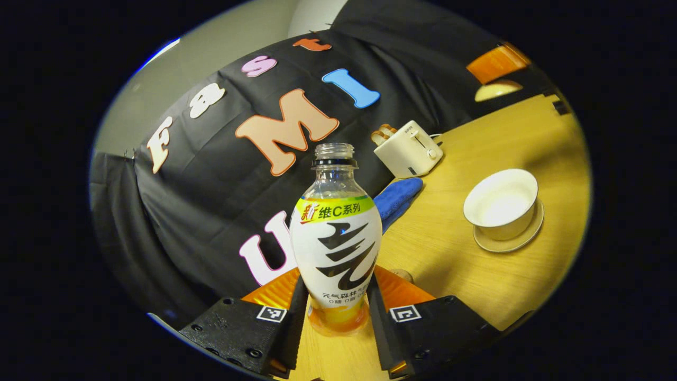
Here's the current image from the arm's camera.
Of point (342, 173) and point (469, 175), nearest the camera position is point (342, 173).
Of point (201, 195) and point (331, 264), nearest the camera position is point (331, 264).
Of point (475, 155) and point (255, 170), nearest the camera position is point (475, 155).
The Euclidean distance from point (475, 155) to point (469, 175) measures 4.1 inches.
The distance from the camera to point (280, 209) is 22.6 inches.
